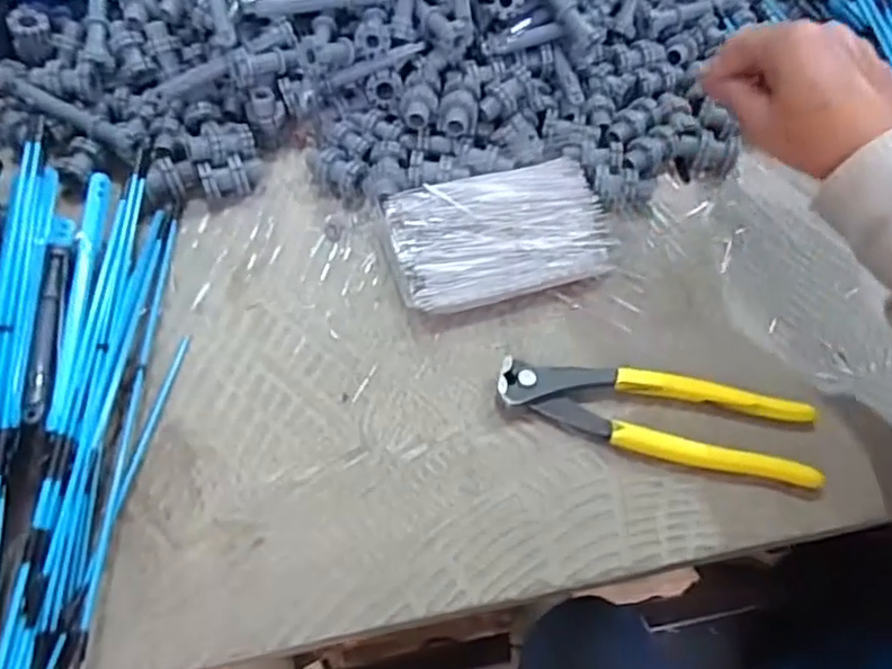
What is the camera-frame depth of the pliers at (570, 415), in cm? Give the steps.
Edge pixels: (504, 406), (817, 469)
Real size across the line of sight ≈ 16.8 cm
Size in the image = √((817 − 504)² + (469 − 406)²) = 319 px
Focal length ≈ 700 px
Depth = focal length × real size / size in the image = 700 × 16.8 / 319 = 36.9 cm
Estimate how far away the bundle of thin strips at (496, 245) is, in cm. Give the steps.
Edge pixels: (392, 263), (605, 215)
Real size across the line of sight ≈ 13.1 cm
Size in the image = √((605 − 392)² + (263 − 215)²) = 218 px
Depth = focal length × real size / size in the image = 700 × 13.1 / 218 = 42.1 cm
